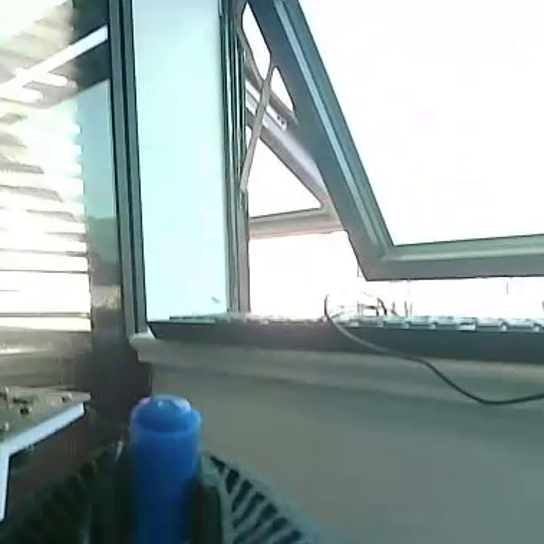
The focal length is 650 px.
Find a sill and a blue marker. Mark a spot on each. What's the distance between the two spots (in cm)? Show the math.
Sill: pixel (348, 372), depth ≈ 51.0 cm
Blue marker: pixel (167, 422), depth ≈ 11.9 cm
Offset in the image plane ≈ 12.4 cm
Depth offset = 51.0 − 11.9 = 39.1 cm
Straight-line distance = √(offset in the image plane² + depth offset²) = √(12.4² + 39.1²) = 41.0 cm
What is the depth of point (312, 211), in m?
1.196
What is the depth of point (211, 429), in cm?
70.2
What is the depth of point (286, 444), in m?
0.617
